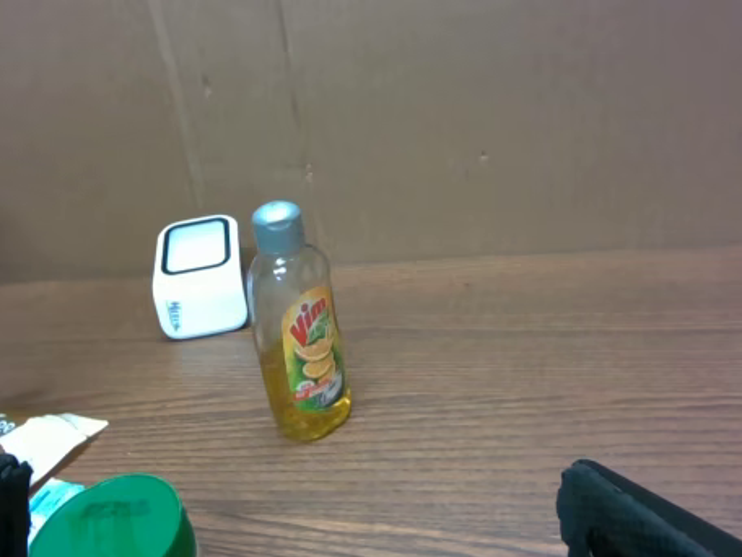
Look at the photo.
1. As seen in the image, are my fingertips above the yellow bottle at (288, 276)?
no
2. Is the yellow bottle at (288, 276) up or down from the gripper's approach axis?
down
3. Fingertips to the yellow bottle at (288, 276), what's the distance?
239 millimetres
